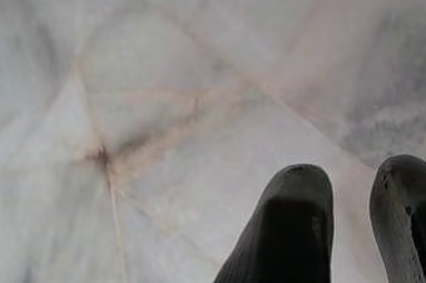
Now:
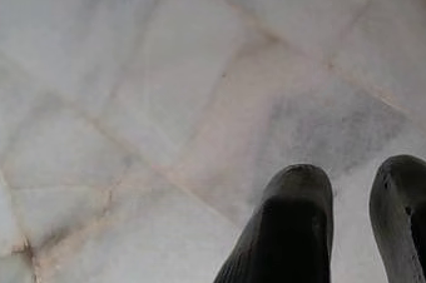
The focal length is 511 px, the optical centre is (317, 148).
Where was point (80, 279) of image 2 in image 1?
[159, 188]
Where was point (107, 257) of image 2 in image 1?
[189, 166]
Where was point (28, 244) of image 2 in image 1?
[103, 150]
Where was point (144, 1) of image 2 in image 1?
out of view
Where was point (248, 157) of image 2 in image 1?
[350, 70]
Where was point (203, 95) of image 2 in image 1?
[304, 5]
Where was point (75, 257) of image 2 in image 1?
[154, 165]
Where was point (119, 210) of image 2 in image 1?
[205, 119]
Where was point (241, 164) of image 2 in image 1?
[341, 78]
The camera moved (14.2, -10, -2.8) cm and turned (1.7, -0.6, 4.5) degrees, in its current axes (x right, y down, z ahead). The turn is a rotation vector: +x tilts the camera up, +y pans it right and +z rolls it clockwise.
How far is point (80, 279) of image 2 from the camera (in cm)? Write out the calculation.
Same point in image 1: (159, 188)
Lens distortion: small
With the camera's turn undone = (159, 188) rotated by (-1.7, 0.6, -4.5) degrees = (169, 215)
Shift in x = 169 - 80 = 89 px
Pixels from centre = 169 - 317 = -148 px
Depth = (focal length · move right - pixels from centre · move ahead) / shift = (511 · 14.2 - (-148) · (-2.8)) / 89 = (7256.2 - 414.4) / 89 = 6841.8 / 89 = 76.9 cm
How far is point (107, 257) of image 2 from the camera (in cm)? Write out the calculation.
Same point in image 1: (189, 166)
Lens distortion: small
With the camera's turn undone = (189, 166) rotated by (-1.7, 0.6, -4.5) degrees = (197, 191)
Shift in x = 197 - 107 = 90 px
Pixels from centre = 197 - 317 = -120 px
Depth = (focal length · move right - pixels from centre · move ahead) / shift = (511 · 14.2 - (-120) · (-2.8)) / 90 = (7256.2 - 336) / 90 = 6920.2 / 90 = 76.9 cm
